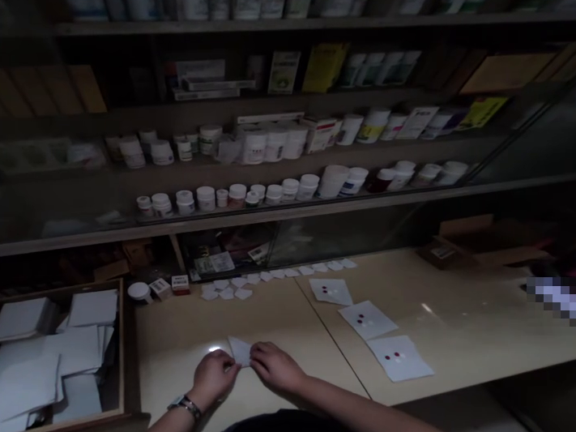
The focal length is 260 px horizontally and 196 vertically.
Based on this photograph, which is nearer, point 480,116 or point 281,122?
point 281,122

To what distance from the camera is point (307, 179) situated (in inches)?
22.35

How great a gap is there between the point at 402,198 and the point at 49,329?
91.4 centimetres

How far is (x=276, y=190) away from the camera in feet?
1.830

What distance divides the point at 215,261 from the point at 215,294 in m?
0.123

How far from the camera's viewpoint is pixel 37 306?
1.436 ft

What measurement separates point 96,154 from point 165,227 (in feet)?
0.701

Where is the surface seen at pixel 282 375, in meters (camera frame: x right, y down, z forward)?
(-0.008, 0.397, 0.474)

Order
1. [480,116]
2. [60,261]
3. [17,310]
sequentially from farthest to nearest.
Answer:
1. [480,116]
2. [60,261]
3. [17,310]

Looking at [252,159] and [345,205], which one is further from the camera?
[345,205]

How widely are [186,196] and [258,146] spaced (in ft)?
0.579

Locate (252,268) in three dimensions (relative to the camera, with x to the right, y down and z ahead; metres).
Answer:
(-0.103, 0.205, 0.747)

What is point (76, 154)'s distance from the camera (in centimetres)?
37.7

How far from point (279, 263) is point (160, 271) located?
356 mm

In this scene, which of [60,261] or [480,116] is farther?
[480,116]

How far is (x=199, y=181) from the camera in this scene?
1.593ft

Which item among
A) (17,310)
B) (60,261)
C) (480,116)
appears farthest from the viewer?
(480,116)

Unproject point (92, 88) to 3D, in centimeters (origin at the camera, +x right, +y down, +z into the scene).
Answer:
(-28.3, -25.4, 33.2)

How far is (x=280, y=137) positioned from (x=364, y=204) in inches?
11.48

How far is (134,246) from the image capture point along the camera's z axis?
597mm

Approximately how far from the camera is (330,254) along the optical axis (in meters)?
0.850

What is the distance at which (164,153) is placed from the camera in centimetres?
42.7

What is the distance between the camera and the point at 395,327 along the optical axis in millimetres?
699
